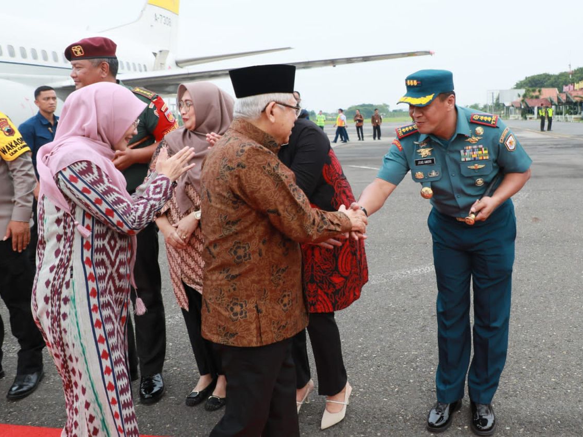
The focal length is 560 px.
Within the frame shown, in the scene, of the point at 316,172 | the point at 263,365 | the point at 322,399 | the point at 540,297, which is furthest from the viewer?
the point at 540,297

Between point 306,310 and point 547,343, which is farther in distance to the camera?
point 547,343

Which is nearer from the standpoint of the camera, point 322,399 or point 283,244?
point 283,244

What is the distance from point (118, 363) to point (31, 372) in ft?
5.39

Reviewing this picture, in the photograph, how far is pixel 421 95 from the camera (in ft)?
8.61

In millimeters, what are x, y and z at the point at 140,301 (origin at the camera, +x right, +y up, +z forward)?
(-760, -420, 2795)

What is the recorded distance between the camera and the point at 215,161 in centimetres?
207

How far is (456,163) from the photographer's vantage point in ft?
9.05

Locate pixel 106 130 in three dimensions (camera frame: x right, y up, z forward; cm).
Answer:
(-76, 36, 227)

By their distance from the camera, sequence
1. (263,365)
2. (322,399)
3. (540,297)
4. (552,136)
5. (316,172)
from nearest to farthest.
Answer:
(263,365), (316,172), (322,399), (540,297), (552,136)

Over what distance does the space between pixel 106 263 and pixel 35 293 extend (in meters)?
0.31

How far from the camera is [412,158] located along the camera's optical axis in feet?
9.59

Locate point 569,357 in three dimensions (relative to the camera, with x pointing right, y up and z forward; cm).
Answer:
(178, -89, 358)

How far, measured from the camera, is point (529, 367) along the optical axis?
138 inches

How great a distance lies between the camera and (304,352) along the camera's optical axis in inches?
123

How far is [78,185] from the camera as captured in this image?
82.3 inches

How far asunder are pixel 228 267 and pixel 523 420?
73.8 inches

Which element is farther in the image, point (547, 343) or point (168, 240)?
point (547, 343)

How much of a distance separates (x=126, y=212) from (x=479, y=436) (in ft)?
6.71

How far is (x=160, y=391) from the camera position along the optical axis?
11.1 ft

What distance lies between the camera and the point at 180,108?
10.5 ft

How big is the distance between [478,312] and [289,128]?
149 centimetres

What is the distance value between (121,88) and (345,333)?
2609 mm
